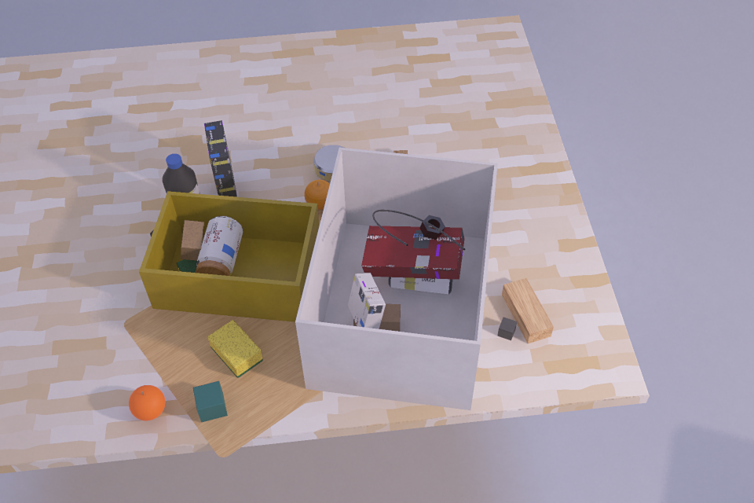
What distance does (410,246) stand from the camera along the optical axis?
165.3 cm

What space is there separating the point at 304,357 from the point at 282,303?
0.167m

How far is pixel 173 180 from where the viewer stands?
68.29 inches

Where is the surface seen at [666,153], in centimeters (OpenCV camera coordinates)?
(98.2, -33.2, 298.1)

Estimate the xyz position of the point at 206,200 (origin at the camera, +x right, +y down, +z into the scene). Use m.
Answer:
(-0.337, -0.101, 1.733)

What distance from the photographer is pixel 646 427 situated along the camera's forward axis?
2356 mm

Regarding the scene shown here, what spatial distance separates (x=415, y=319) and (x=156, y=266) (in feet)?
1.660

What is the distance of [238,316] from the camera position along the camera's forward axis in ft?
5.568

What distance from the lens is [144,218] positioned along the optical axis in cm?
185.6

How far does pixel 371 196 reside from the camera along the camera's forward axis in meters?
1.756

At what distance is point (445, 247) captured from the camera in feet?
5.369

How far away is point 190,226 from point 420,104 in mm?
652

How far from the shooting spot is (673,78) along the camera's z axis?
3.216m

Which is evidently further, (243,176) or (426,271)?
(243,176)

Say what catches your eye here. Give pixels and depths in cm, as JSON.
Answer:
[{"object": "cube", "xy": [506, 328], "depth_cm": 164.1}, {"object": "block", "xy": [527, 310], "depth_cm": 165.7}]

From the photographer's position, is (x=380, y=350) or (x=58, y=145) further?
(x=58, y=145)

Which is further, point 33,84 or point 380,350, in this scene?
point 33,84

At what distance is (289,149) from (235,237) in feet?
1.140
